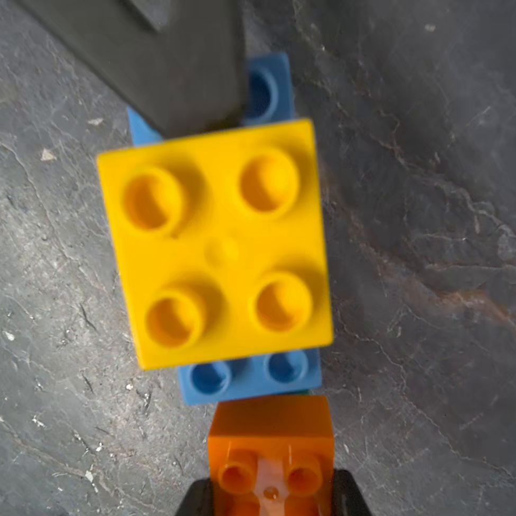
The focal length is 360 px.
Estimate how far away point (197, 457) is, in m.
0.168
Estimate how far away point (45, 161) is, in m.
0.147
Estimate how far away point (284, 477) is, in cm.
8.8
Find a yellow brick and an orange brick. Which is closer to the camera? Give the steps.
Yellow brick: pixel (213, 201), depth ≈ 5.3 cm
Orange brick: pixel (272, 434), depth ≈ 9.0 cm
Compare the depths: 5.3 < 9.0
Closer to the camera: yellow brick
